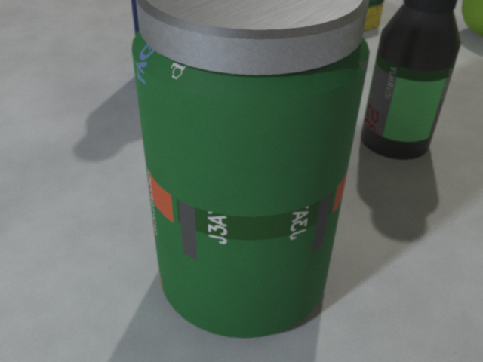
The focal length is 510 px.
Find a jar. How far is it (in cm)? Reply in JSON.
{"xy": [247, 151], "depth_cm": 16.4}
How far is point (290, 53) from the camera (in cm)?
14.8
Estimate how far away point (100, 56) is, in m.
0.458
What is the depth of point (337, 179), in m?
0.194
